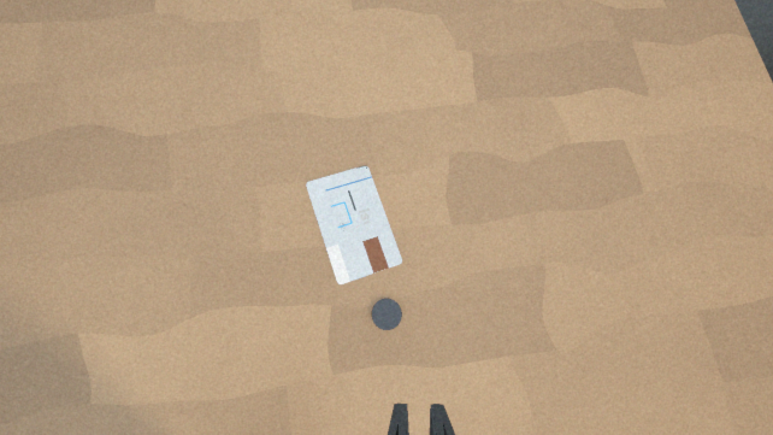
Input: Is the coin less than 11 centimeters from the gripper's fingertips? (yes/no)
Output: No
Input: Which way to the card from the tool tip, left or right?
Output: The card? left.
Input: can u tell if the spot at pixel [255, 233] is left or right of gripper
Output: Left!
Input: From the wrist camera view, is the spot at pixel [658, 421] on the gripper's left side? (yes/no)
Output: No
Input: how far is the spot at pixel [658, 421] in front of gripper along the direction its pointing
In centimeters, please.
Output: Estimated 22.6 centimeters.
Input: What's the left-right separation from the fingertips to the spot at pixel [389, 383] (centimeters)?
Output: Estimate: 0.6 centimeters left.
